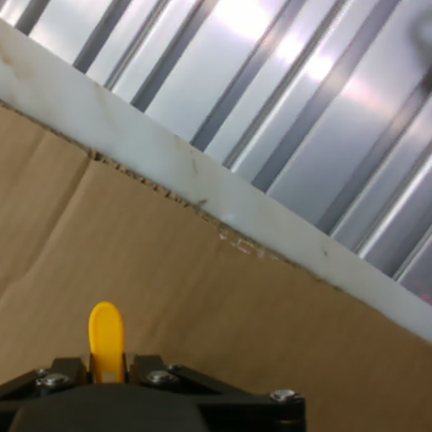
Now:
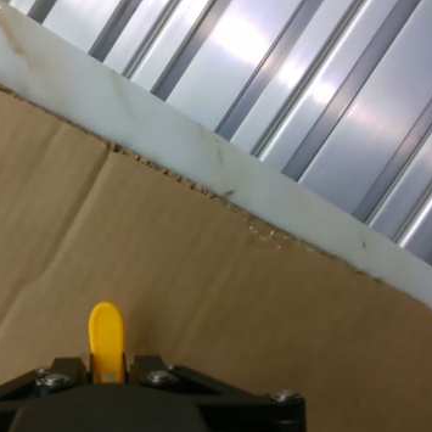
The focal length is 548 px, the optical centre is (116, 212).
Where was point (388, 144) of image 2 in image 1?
[353, 159]
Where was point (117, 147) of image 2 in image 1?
[98, 156]
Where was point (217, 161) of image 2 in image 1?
[191, 171]
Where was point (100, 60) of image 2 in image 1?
[83, 71]
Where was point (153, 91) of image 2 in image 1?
[134, 103]
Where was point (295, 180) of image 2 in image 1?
[263, 191]
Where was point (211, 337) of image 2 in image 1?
[180, 336]
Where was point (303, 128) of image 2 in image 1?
[273, 142]
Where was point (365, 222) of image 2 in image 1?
[328, 232]
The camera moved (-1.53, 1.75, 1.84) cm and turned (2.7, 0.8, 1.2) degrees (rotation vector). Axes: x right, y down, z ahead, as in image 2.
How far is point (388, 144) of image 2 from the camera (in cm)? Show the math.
In image 1: (353, 159)
Lens distortion: small
Without the rotation = (353, 159) rotated by (-2.7, -0.8, -1.2) degrees = (342, 180)
Shift in x = 342 - 388 = -46 px
Pixels from centre = 342 - 116 = 226 px
Depth = (focal length · move right - pixels from centre · move ahead) / shift = (548 · (-1.53) - 226 · 1.84) / (-46) = (-838.44 - 415.84) / (-46) = -1254.28 / (-46) = 27.3 cm
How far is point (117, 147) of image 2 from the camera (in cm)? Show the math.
In image 1: (98, 156)
Lens distortion: small
Without the rotation = (98, 156) rotated by (-2.7, -0.8, -1.2) degrees = (90, 182)
Shift in y = 182 - 147 = 35 px
Pixels from centre = 182 - 212 = -30 px
Depth = (focal length · move down - pixels from centre · move ahead) / shift = (548 · 1.75 - (-30) · 1.84) / 35 = (959 - (-55.2)) / 35 = 1014.2 / 35 = 29.0 cm
